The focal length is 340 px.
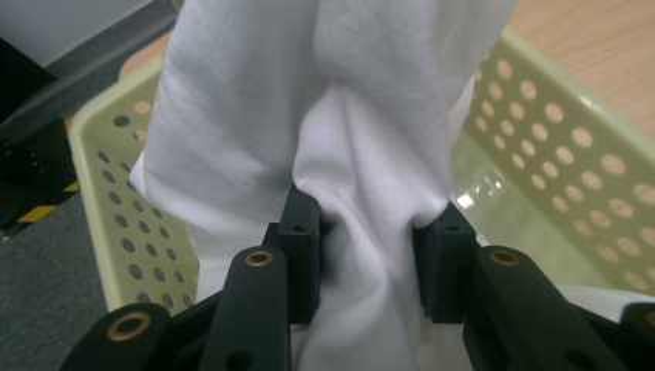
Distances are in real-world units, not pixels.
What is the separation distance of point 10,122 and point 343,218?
5.552 ft

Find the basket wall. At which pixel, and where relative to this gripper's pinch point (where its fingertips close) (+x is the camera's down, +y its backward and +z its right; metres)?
(558, 155), offset (-0.021, -0.040, 0.097)

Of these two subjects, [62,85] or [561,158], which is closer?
[561,158]

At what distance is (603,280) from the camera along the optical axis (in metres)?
0.173

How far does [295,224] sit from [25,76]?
154.0 cm

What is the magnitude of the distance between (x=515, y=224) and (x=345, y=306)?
0.153 metres

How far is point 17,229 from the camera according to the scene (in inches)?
42.56

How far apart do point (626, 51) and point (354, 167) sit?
24.5cm

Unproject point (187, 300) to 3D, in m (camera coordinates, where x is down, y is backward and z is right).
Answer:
(0.063, -0.182, -0.077)

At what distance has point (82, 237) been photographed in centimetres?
100.8

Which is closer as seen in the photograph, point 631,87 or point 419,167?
point 419,167

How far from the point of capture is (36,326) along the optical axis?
94.2cm

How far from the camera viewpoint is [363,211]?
0.281 feet

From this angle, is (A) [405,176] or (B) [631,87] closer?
(A) [405,176]

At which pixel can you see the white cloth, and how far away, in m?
[348, 139], 0.083 m

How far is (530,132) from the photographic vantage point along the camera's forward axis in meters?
0.162

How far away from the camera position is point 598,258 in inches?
6.60

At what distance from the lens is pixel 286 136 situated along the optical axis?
3.66 inches

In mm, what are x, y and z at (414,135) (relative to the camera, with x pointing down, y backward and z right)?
(-12, -77, 20)
